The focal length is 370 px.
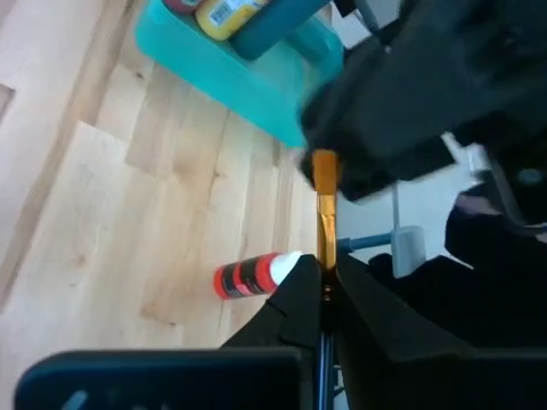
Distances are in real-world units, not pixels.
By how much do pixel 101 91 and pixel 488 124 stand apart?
30.3 centimetres

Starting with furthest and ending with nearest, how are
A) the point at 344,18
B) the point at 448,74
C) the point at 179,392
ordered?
the point at 344,18 → the point at 448,74 → the point at 179,392

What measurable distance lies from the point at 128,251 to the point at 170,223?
0.152 ft

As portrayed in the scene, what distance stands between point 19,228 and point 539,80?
29.8cm

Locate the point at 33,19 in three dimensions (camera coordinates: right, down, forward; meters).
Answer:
(-0.191, -0.148, 0.302)

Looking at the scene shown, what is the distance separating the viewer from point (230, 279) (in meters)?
0.33

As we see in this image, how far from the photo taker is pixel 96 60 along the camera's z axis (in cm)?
33.0

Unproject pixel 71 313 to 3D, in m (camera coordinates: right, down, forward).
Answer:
(-0.143, 0.077, 0.266)

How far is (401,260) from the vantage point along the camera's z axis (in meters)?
0.68

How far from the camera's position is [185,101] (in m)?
0.39

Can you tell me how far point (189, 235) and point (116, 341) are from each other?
4.27 inches

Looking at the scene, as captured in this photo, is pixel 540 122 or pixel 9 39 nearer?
pixel 540 122

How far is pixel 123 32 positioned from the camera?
0.36 m

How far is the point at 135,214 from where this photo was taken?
0.32 metres

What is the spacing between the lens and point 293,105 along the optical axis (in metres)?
0.42

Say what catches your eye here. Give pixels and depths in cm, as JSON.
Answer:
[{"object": "brush", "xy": [324, 211], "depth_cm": 9.9}]

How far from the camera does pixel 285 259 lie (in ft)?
0.98

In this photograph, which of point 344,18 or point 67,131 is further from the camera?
point 344,18
